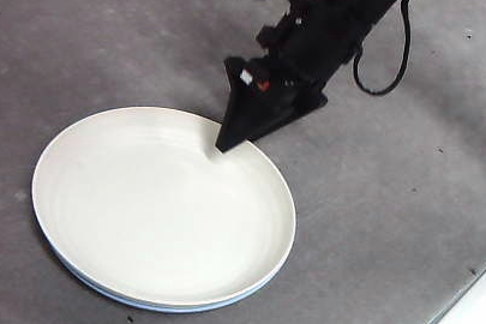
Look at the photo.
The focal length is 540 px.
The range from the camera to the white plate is 45.9 centimeters.
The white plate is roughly 20.6 centimeters across.
